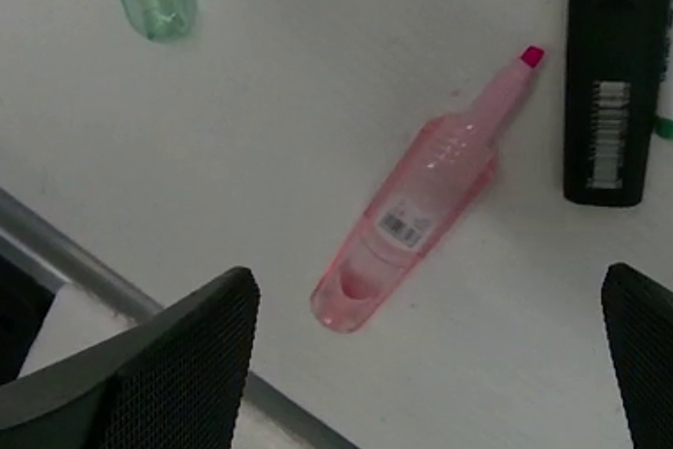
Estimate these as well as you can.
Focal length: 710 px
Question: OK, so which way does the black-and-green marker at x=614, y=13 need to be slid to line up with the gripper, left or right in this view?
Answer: Left.

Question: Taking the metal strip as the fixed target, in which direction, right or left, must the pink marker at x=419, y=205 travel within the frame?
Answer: Left.

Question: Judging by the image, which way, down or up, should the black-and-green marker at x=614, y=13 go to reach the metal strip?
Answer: Down.

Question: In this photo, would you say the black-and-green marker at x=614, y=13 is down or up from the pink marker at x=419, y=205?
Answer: Up.

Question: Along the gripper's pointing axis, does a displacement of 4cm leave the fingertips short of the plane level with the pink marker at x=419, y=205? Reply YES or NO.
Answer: YES.

